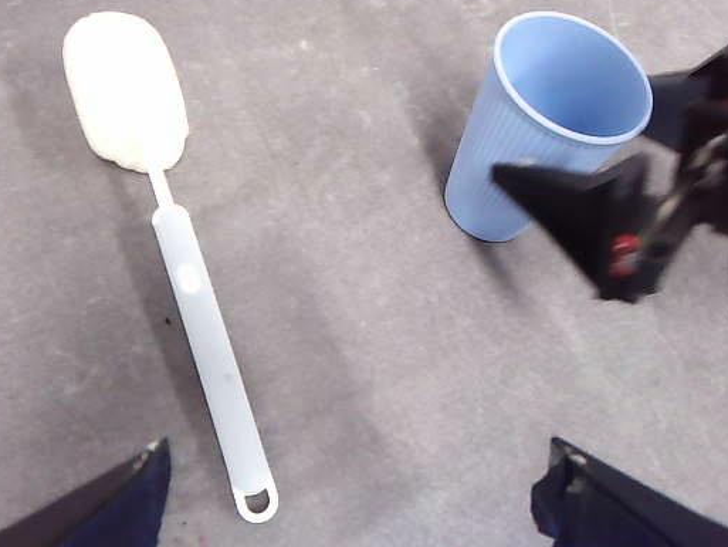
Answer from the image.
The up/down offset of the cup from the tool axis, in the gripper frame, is 7 centimeters up.
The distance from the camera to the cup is 36 centimeters.
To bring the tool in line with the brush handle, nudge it left.
